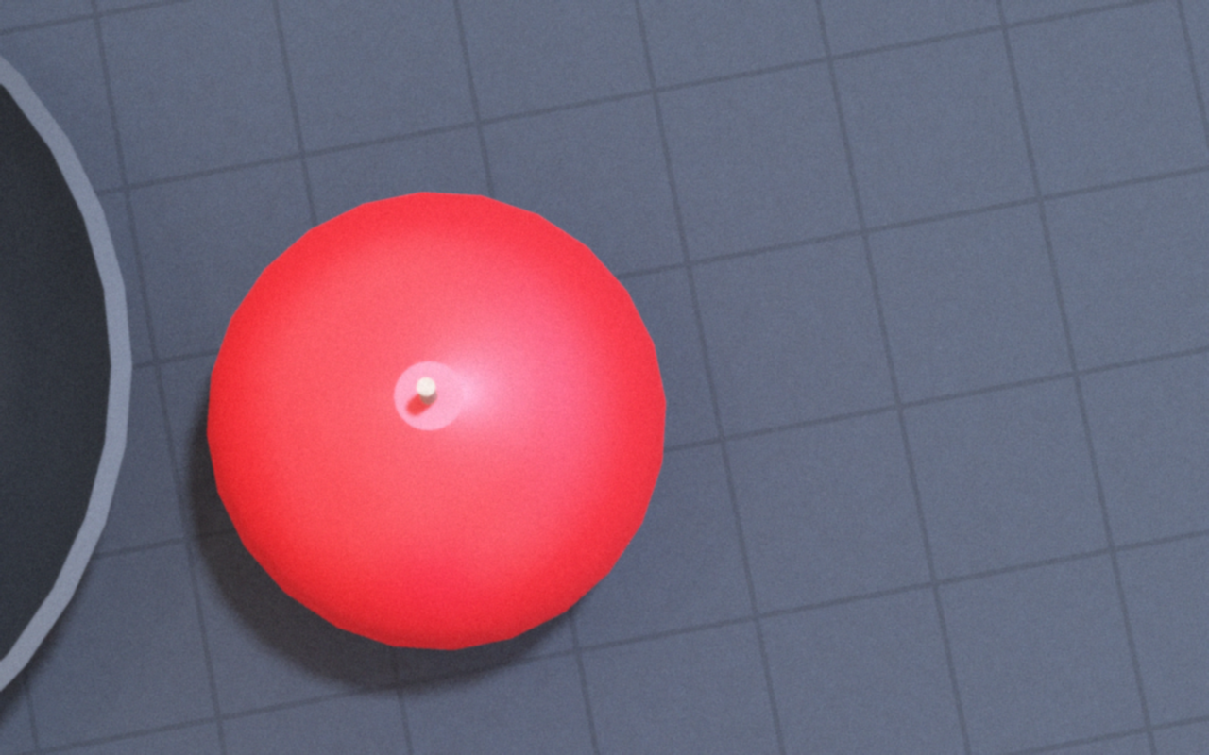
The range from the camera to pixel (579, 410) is 49cm.
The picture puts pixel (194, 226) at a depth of 55cm.
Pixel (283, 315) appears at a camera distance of 50cm.
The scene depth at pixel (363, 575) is 49cm.
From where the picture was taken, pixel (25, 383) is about 53cm away.
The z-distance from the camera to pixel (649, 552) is 54cm.
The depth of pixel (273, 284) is 50cm.
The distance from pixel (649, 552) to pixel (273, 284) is 8cm.
